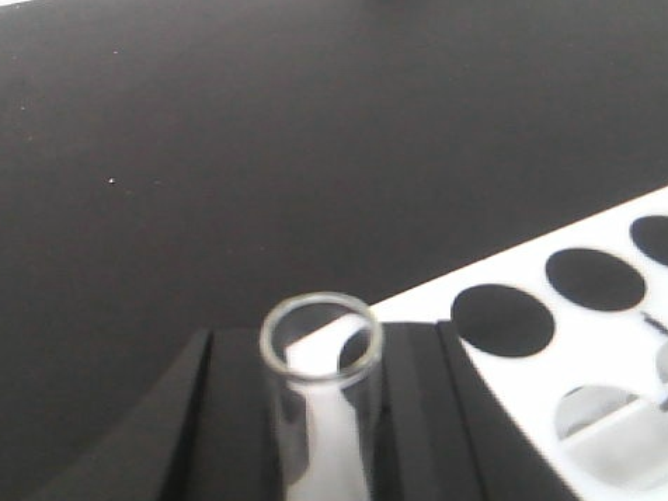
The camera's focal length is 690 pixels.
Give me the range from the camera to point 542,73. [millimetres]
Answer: 462 millimetres.
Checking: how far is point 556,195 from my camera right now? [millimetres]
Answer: 361 millimetres.
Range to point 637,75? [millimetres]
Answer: 458 millimetres.
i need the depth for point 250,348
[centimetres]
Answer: 11.0 centimetres.
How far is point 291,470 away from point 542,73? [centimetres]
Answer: 42.0 centimetres.
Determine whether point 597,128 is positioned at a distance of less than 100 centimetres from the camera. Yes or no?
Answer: Yes.
